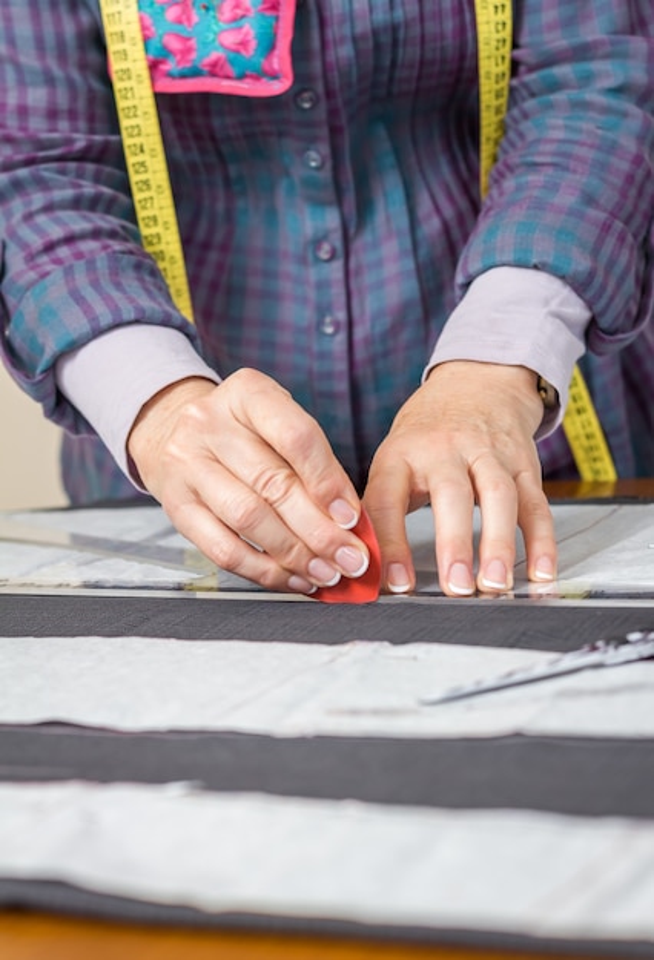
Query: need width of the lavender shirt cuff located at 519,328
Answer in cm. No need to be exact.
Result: 7 cm
